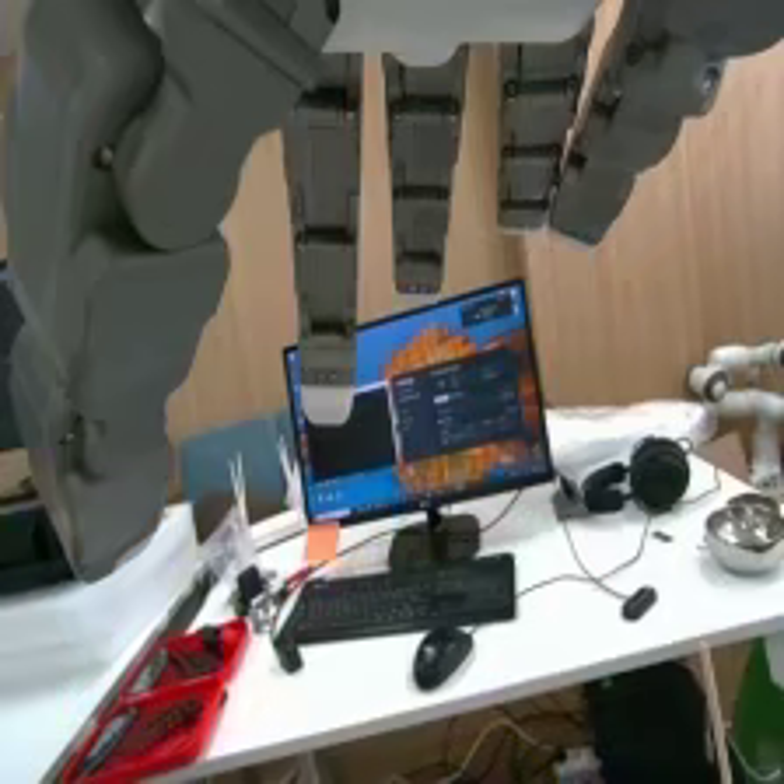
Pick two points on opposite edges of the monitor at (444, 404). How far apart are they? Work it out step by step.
True size ≈ 53.1 cm
Endpoints: (297, 428), (539, 390)
Size in the image = √((539 − 297)² + (428 − 390)²) = 245 px
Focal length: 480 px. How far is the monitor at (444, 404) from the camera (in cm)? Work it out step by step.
Depth = focal length × true size / size in the image = 480 × 53.1 / 245 = 104.0 cm
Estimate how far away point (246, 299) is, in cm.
275.7
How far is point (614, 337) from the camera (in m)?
2.37
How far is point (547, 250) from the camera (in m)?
2.35
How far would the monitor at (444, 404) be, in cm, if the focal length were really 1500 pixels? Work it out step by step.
Depth = focal length × true size / size in the image = 1500 × 53.1 / 245 = 325.1 cm
